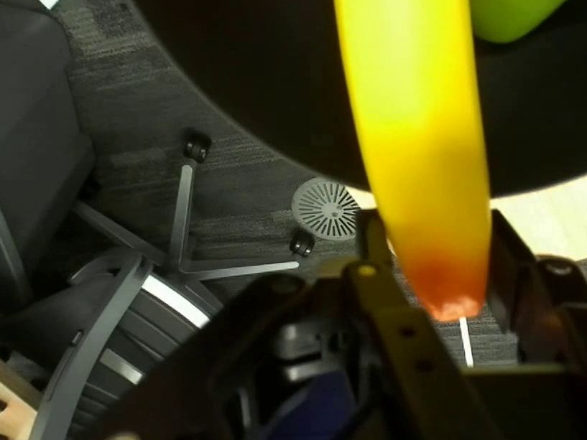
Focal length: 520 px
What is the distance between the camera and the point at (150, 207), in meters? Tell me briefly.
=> About 1.517 meters.
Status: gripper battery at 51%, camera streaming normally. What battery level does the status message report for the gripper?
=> The gripper battery is at 51%.
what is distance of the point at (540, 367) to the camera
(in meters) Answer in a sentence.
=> It's 0.095 meters away.
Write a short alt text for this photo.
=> Gripper holding a yellow object above an office floor
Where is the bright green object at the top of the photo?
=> The bright green object is in the large black round container.
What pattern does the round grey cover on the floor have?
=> Radiating slots
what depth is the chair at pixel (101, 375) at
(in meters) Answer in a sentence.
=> That's 0.974 meters.
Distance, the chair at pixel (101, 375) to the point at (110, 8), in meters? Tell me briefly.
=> About 0.748 meters, straight-line.
